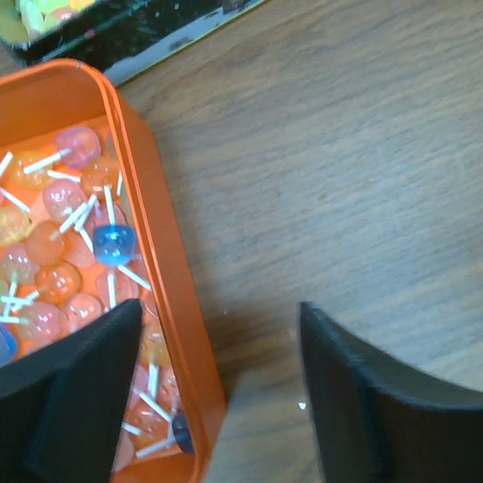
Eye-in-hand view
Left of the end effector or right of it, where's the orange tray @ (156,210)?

left

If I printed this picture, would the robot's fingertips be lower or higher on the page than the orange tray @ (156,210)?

lower

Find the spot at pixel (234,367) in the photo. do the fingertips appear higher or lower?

higher

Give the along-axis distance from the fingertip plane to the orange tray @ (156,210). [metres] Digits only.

0.046

